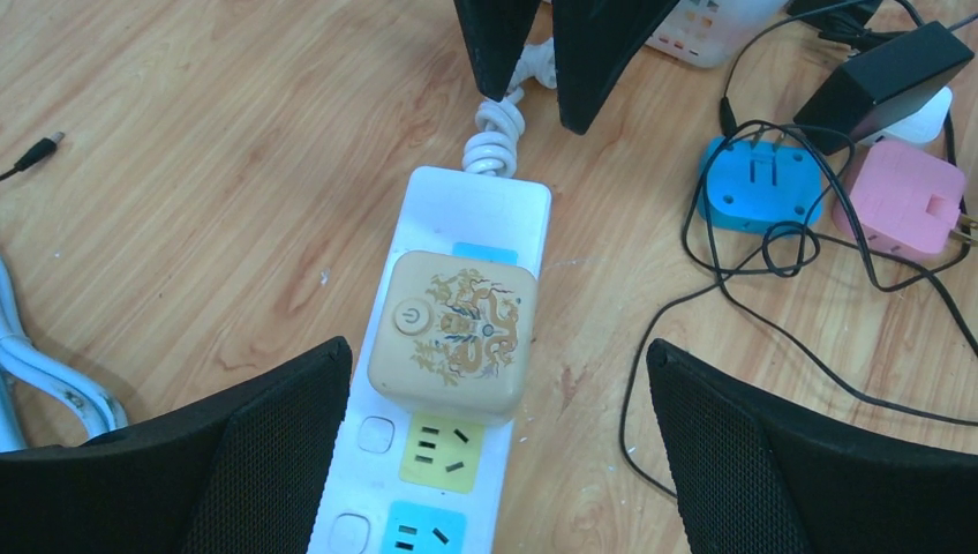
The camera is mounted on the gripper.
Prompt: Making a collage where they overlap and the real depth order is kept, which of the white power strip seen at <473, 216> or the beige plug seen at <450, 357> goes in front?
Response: the beige plug

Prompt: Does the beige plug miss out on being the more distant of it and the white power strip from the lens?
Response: yes

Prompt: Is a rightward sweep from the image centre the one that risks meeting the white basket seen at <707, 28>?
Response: yes

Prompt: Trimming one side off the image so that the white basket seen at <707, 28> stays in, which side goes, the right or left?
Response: left

